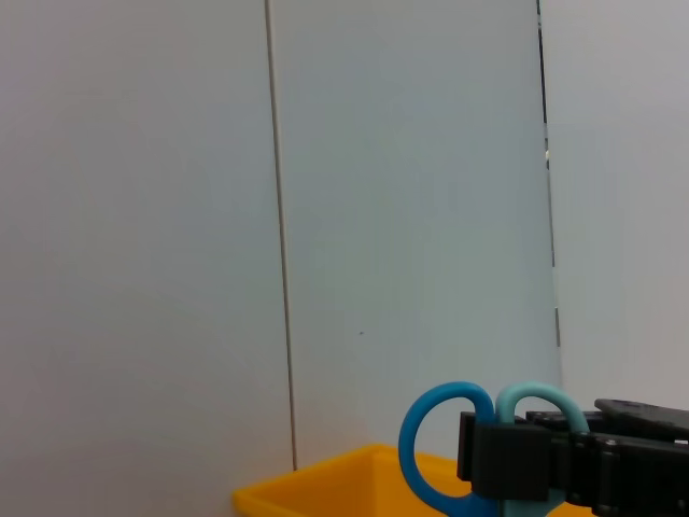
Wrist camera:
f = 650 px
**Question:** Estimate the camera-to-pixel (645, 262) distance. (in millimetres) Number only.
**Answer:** 673

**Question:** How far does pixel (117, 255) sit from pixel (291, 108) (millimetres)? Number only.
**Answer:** 171

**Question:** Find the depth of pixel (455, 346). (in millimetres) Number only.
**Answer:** 606

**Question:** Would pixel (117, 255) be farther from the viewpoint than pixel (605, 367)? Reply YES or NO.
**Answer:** NO.

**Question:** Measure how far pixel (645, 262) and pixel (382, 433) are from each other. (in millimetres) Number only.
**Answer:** 340

